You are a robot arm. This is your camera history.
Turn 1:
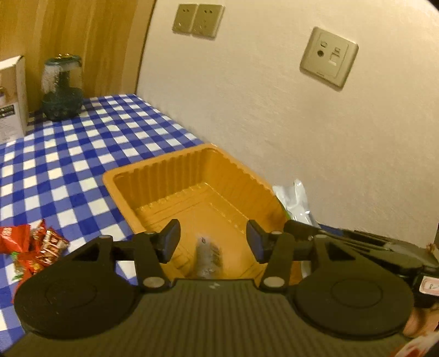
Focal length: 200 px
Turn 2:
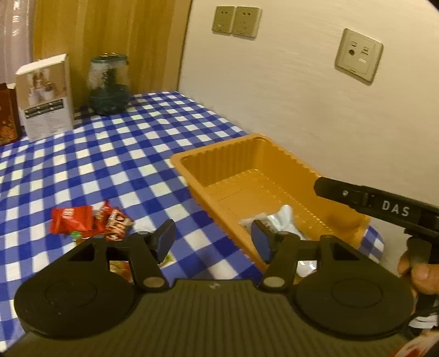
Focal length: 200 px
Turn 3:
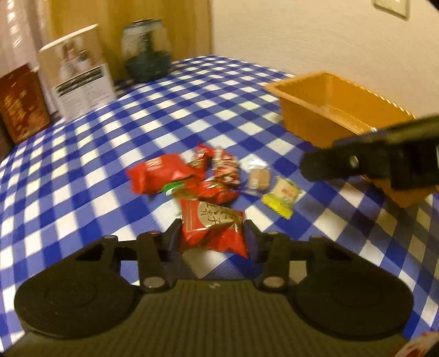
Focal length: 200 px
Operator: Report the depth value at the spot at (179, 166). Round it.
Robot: 8in
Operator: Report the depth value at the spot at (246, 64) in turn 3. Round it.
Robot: 22in
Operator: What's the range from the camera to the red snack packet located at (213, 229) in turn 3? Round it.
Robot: 5in
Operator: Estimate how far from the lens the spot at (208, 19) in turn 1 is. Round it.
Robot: 15in
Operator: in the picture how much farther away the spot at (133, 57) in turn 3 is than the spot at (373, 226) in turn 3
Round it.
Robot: 10in
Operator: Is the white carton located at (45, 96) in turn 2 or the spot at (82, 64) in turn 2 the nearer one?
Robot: the white carton located at (45, 96) in turn 2
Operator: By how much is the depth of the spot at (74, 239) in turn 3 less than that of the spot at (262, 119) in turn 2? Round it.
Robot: 13in
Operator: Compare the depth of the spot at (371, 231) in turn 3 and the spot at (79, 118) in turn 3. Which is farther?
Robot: the spot at (79, 118) in turn 3
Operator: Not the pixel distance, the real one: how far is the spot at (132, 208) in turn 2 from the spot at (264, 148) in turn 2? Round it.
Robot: 11in
